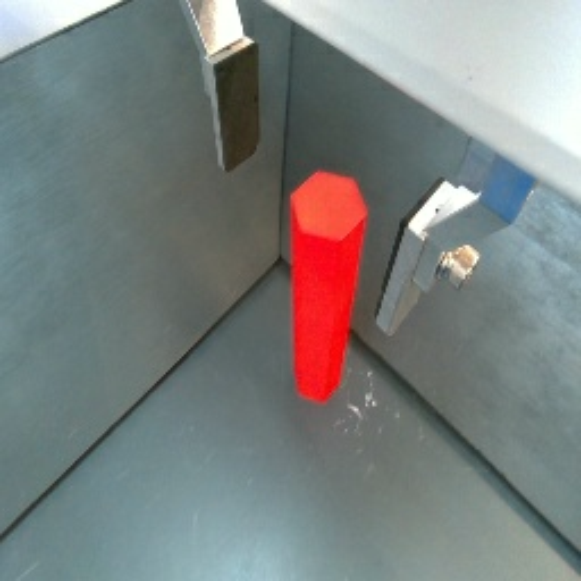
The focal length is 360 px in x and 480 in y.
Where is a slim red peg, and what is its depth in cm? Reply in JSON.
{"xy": [327, 212], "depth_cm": 18.8}
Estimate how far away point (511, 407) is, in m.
0.255
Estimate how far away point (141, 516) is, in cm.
26.3
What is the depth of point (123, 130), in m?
0.284
